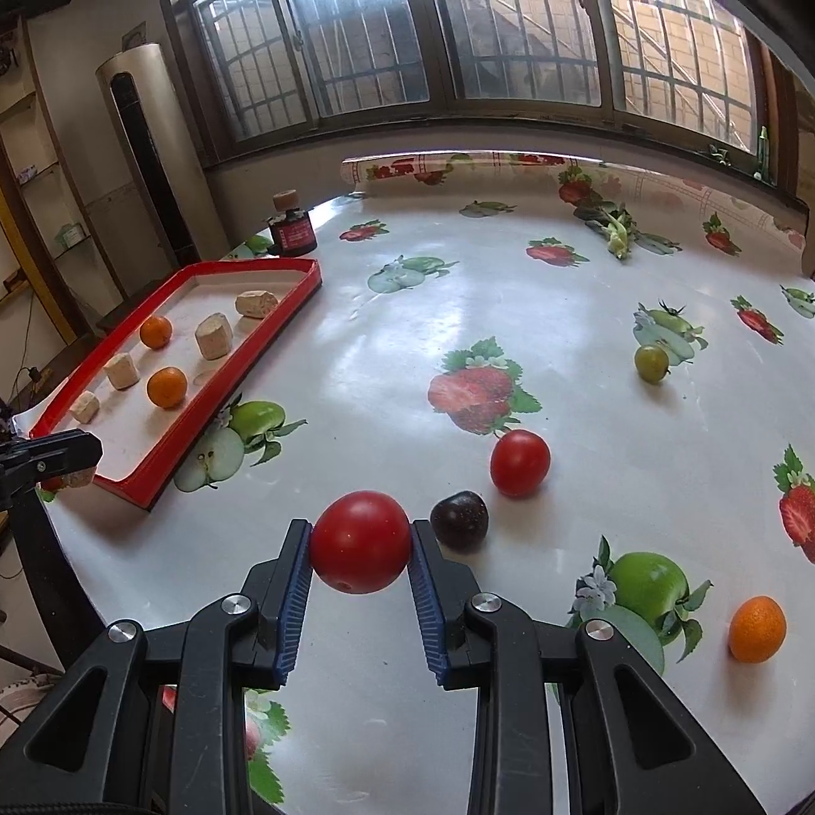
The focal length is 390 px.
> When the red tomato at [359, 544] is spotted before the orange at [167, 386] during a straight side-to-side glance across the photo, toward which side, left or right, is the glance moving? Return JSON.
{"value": "left"}
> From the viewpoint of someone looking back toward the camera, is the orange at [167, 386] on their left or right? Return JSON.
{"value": "right"}
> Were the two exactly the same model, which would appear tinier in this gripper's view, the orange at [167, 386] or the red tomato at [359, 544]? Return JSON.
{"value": "the orange"}
